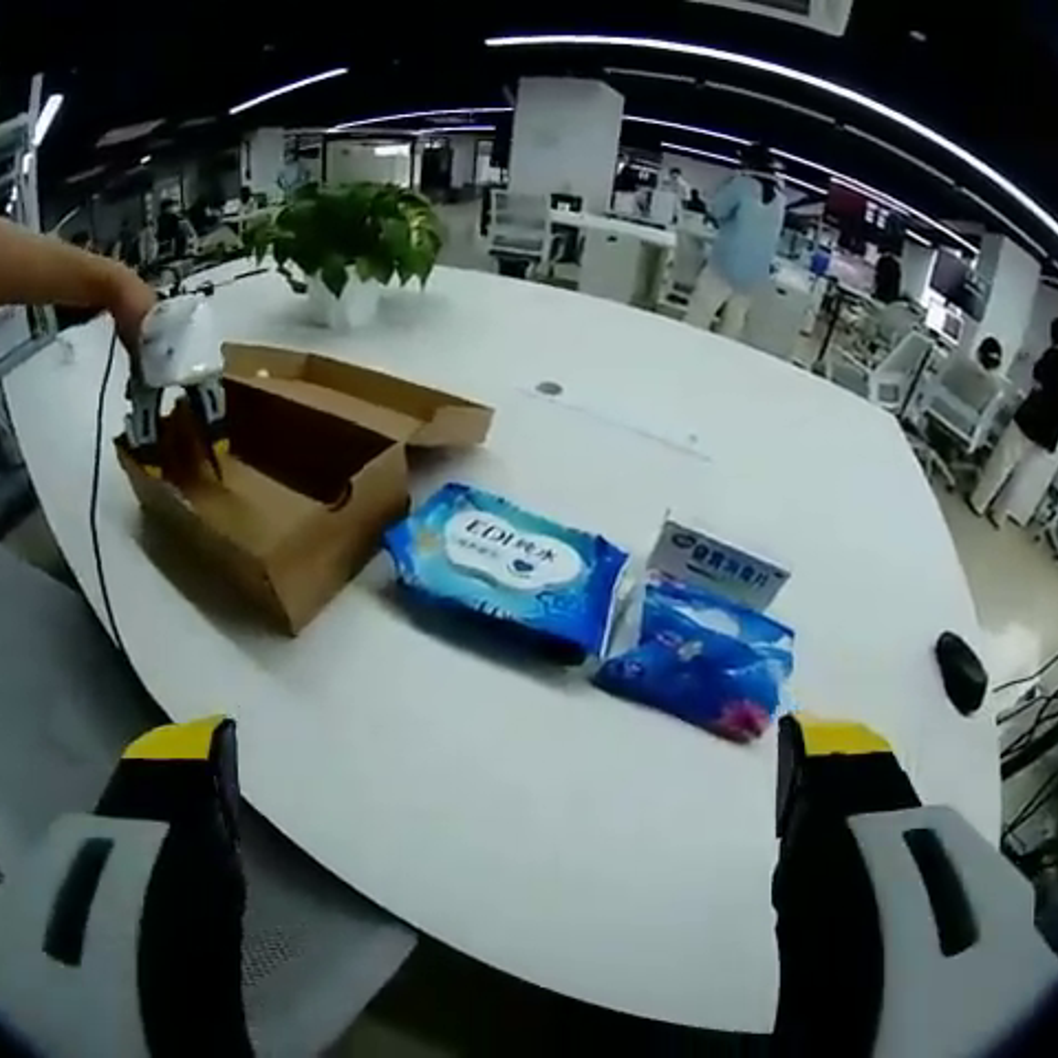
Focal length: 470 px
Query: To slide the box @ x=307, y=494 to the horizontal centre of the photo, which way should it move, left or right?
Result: Right
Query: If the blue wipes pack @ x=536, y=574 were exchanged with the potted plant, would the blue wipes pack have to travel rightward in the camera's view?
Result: No
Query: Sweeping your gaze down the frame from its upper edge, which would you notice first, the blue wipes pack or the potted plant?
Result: The potted plant
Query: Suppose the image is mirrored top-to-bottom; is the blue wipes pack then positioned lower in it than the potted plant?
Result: No
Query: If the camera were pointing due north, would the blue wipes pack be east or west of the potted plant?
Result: East
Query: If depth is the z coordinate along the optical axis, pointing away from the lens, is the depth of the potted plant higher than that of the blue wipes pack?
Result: Yes
